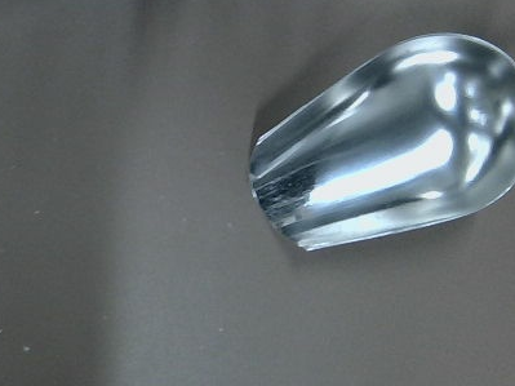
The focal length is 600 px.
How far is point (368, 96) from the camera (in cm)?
29.2
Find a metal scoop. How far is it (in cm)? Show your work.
Position in the image: (421, 137)
Endpoints: (397, 44), (443, 221)
Span in pixels = √((443 − 397)² + (221 − 44)²) = 183 px
True span ≈ 9.3 cm
Depth = focal length × true span / span in pixels = 600 × 9.3 / 183 = 30.5 cm
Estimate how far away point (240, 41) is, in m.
0.33
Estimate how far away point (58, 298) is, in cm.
34.0
